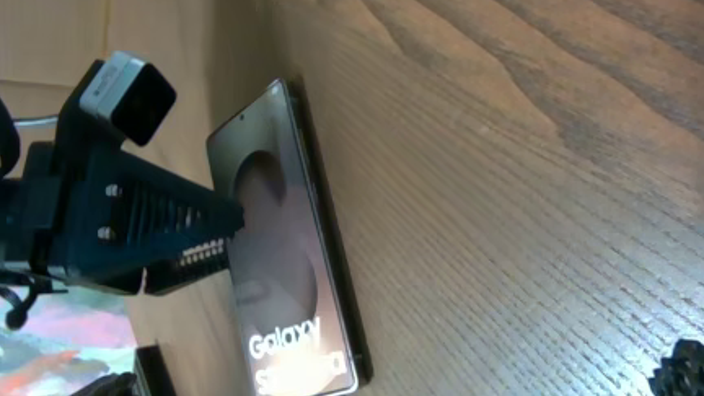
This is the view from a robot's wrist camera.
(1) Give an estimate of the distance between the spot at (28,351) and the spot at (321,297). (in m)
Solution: 0.893 meters
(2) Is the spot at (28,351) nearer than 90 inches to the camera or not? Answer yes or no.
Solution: Yes
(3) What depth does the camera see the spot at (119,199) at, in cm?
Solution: About 26.1 centimeters.
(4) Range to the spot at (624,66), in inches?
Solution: Around 5.4 inches.
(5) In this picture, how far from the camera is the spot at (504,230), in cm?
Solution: I'd estimate 17.3 centimeters.
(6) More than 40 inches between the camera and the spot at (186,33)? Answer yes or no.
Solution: No
